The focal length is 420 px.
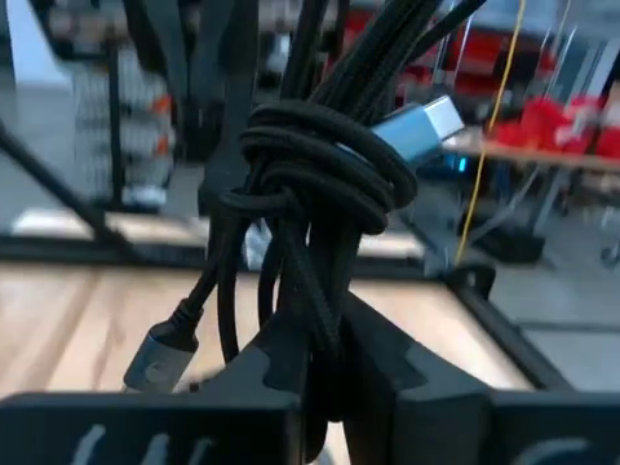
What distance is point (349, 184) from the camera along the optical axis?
82 mm

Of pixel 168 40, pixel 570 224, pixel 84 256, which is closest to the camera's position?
pixel 168 40

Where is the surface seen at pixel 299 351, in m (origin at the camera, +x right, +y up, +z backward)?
(-0.002, -0.020, -0.070)

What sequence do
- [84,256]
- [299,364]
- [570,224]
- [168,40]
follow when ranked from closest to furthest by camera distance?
1. [299,364]
2. [168,40]
3. [84,256]
4. [570,224]

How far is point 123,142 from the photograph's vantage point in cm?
242.1

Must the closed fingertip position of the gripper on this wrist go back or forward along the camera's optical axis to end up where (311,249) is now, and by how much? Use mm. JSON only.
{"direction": "back", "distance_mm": 20}

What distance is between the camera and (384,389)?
2.43 inches

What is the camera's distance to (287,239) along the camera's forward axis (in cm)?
8.7

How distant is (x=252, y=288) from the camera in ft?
1.937

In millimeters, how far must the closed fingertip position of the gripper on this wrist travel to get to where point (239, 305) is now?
455

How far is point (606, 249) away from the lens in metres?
3.255

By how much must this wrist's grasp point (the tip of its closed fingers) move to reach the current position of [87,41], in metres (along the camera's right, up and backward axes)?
(-0.136, 0.135, -0.130)

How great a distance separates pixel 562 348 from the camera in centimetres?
201.5

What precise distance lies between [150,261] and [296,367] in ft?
1.868

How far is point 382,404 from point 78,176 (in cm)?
333.4

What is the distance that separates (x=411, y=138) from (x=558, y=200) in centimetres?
435.2

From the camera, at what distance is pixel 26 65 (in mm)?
4539

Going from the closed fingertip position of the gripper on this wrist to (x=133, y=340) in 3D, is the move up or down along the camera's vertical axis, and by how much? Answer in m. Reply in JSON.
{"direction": "down", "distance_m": 0.104}

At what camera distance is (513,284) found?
2.523m

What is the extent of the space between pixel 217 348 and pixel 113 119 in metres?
2.235

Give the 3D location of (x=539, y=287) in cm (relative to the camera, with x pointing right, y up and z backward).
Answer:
(133.1, -32.2, -254.3)

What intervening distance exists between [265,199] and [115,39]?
8.74 inches

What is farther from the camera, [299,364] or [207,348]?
[207,348]

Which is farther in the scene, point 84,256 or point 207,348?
point 84,256

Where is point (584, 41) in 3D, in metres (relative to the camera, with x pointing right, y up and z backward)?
(2.877, 2.009, -4.627)

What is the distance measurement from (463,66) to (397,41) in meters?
4.143

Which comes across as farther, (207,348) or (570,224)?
(570,224)
